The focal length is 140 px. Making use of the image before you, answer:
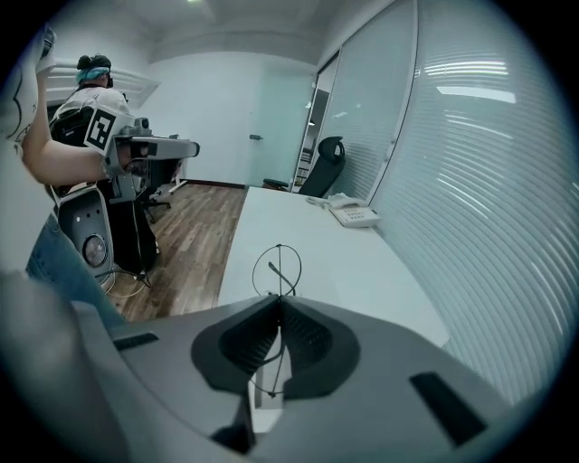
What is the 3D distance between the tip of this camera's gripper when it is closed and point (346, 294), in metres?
0.250

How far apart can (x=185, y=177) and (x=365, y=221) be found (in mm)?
3294

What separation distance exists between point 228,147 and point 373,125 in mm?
2415

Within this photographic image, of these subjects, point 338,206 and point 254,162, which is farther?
point 254,162

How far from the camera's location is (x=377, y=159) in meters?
0.625

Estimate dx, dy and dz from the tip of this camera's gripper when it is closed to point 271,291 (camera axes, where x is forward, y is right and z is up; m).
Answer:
(0.155, -0.019, -0.070)

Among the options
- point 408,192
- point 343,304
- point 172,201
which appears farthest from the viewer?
point 172,201

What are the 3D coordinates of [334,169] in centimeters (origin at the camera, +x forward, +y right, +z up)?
(80.8, 31.7, 39.4)

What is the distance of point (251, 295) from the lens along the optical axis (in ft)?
0.807

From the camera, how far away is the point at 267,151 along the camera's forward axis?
7.633ft

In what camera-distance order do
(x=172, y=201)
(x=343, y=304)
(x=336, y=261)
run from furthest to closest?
(x=172, y=201) > (x=336, y=261) > (x=343, y=304)

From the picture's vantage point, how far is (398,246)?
486mm

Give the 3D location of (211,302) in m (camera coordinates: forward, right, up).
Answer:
(0.896, -0.558, -0.544)

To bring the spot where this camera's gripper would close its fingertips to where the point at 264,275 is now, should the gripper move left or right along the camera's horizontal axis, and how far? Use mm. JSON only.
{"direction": "left", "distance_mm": 38}

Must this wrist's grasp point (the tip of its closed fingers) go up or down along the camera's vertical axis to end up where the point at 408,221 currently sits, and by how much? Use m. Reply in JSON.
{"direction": "up", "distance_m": 0.093}

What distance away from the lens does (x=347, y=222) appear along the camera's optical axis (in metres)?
0.542

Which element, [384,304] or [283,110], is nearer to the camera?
[384,304]

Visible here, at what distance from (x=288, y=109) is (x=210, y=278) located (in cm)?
272.3

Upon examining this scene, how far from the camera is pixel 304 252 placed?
0.375 metres

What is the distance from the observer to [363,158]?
741 millimetres

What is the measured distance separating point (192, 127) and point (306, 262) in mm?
3081

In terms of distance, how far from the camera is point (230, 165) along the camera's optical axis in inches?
95.05

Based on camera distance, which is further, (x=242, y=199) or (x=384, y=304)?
(x=242, y=199)

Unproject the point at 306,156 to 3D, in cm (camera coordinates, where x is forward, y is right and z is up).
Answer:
(246.0, 41.5, 144.4)

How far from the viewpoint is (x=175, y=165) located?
0.185m

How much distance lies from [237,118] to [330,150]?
2110 millimetres

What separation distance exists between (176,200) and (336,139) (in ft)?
8.011
